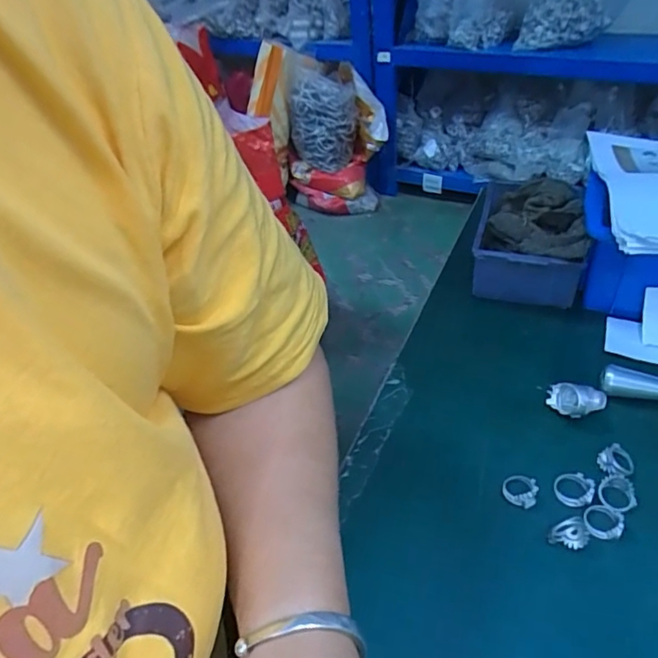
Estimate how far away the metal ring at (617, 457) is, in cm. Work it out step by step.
Endpoints: (596, 461), (633, 461)
Actual size ≈ 2.4 cm
Apparent size = 633 − 596 = 37 px
Focal length ≈ 530 px
Distance = focal length × actual size / apparent size = 530 × 2.4 / 37 = 34.4 cm
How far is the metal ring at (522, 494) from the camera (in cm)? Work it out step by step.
Endpoints: (501, 490), (538, 490)
Actual size ≈ 2.4 cm
Apparent size = 538 − 501 = 37 px
Distance = focal length × actual size / apparent size = 530 × 2.4 / 37 = 34.4 cm
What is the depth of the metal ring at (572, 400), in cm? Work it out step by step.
Endpoints: (546, 395), (606, 404)
Actual size ≈ 4.4 cm
Apparent size = √((606 − 546)² + (404 − 395)²) = 61 px
Distance = focal length × actual size / apparent size = 530 × 4.4 / 61 = 38.2 cm
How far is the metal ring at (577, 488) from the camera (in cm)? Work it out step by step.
Endpoints: (553, 489), (595, 489)
Actual size ≈ 2.7 cm
Apparent size = 595 − 553 = 42 px
Distance = focal length × actual size / apparent size = 530 × 2.7 / 42 = 34.1 cm
